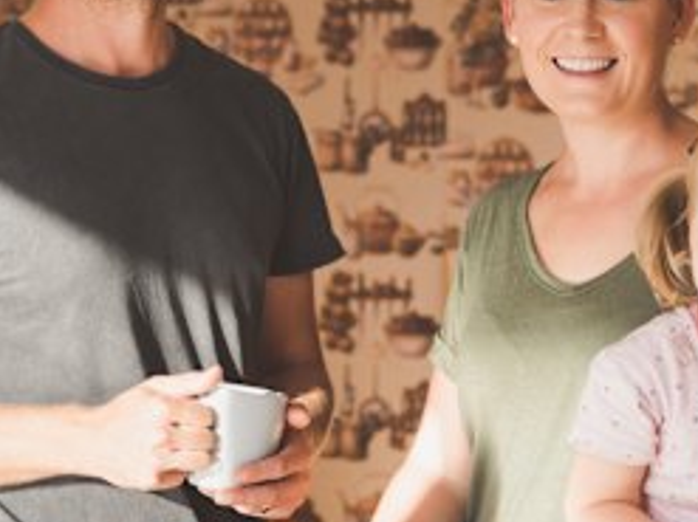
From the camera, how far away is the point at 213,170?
212 cm

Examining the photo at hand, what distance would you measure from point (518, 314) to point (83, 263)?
427mm

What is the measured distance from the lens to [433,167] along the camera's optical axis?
4755 millimetres

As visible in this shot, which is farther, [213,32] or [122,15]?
[213,32]

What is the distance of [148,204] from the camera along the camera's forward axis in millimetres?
2080

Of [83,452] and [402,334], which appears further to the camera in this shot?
[402,334]

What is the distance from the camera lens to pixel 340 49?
475 centimetres

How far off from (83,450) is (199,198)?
32cm

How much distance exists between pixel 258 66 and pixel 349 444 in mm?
850

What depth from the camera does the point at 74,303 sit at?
204 cm

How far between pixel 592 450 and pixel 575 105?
367mm

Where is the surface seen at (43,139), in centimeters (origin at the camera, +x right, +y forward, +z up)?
(-29, 207, 11)

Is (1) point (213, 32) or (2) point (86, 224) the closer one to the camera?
(2) point (86, 224)

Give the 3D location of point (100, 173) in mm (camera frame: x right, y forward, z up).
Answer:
(-235, 2068, 83)

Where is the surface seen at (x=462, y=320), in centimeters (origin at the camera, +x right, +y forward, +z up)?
(10, 192, -5)

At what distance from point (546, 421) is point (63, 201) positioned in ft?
1.69

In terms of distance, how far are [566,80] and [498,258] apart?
0.17 m

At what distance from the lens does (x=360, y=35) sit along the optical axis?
475cm

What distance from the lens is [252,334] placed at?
217 centimetres

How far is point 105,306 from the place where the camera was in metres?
2.04

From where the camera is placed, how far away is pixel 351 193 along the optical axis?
4.77 m
